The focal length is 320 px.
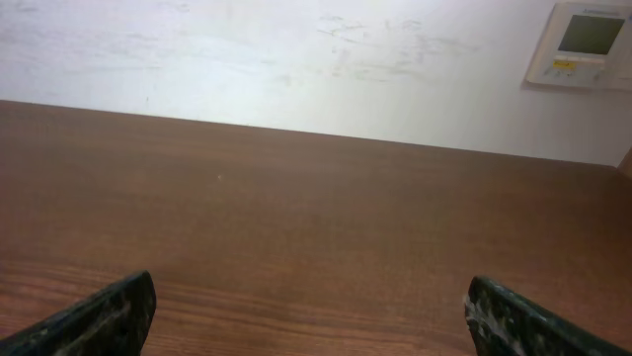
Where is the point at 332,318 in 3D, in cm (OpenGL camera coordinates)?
(1.6, -12.4, -27.9)

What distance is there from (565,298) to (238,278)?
330 millimetres

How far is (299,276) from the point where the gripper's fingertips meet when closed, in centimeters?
23.1

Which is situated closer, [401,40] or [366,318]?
[366,318]

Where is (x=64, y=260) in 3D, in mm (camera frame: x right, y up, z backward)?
(-239, -81, -305)

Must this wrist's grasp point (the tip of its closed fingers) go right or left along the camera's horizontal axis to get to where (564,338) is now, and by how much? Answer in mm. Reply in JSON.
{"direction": "right", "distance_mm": 48}

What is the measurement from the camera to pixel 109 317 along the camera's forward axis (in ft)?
0.240

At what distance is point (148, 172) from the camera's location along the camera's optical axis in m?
0.454

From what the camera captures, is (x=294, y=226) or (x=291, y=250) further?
(x=294, y=226)

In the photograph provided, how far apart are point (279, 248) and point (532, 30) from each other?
1.737 ft

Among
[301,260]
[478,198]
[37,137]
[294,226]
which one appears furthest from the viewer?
[37,137]

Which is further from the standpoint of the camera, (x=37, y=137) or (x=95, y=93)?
(x=95, y=93)

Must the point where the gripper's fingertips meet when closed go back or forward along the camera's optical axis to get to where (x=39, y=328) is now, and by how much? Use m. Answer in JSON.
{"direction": "back", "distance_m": 0.033}

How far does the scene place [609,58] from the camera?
0.520m

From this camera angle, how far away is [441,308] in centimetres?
29.9

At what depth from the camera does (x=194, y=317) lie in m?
0.268

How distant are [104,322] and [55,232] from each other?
0.350 meters

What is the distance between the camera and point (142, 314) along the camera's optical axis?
87 mm

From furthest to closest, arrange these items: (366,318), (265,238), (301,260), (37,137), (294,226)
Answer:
1. (37,137)
2. (294,226)
3. (265,238)
4. (301,260)
5. (366,318)

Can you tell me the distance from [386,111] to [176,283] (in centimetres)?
45.7

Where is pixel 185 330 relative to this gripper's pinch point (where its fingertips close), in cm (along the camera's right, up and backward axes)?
(-10.3, -9.0, -16.2)

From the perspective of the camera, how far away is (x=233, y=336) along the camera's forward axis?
25.6 cm

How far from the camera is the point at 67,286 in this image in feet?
0.926

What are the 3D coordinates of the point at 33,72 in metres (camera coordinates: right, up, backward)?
(-0.530, 0.196, -0.600)

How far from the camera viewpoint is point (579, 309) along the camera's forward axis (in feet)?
1.027

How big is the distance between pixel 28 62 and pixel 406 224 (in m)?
0.728

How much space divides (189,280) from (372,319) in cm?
17.3
